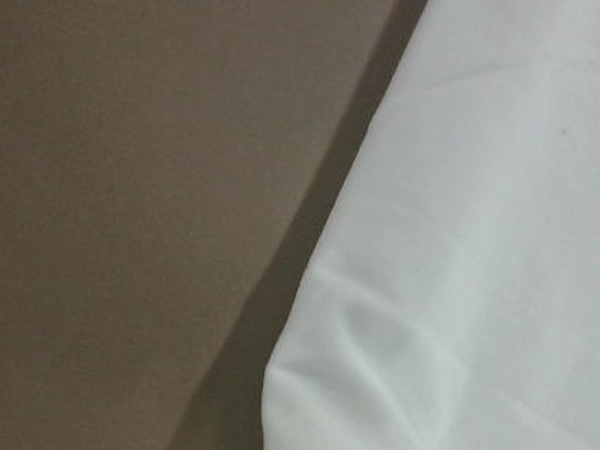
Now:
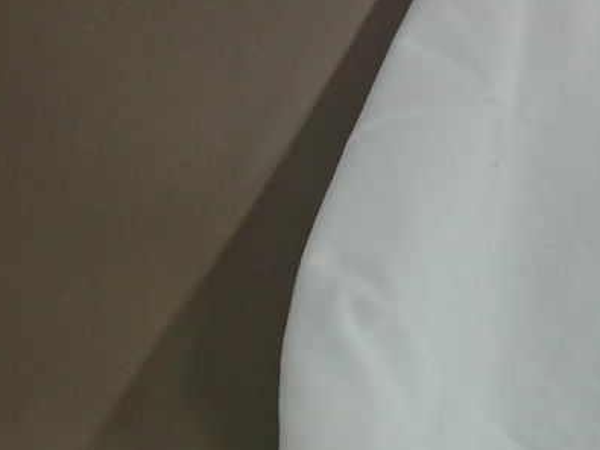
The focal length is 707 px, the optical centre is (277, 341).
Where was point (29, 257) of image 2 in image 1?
out of view
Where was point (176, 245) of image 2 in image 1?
[134, 304]
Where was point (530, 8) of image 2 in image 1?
[559, 28]
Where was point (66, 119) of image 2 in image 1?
[0, 152]
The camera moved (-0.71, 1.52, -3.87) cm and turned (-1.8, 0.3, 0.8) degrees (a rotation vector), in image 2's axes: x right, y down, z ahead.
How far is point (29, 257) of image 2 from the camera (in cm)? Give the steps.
Match in image 1: out of view, so can't triangulate
Estimated depth ≈ 21.3 cm
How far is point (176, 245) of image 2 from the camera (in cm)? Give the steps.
Match in image 1: (134, 304)
Lens distortion: small
Without the rotation = (134, 304) rotated by (1.8, -0.3, -0.8) degrees = (129, 284)
Shift in x = 129 − 176 = -47 px
Pixels from centre = 129 − 277 = -148 px
Depth = (focal length × move right − pixels from centre × move ahead) / shift = (707 × (-0.71) − (-148) × (-3.87)) / (-47) = (-501.97 − 572.76) / (-47) = -1074.73 / (-47) = 22.9 cm
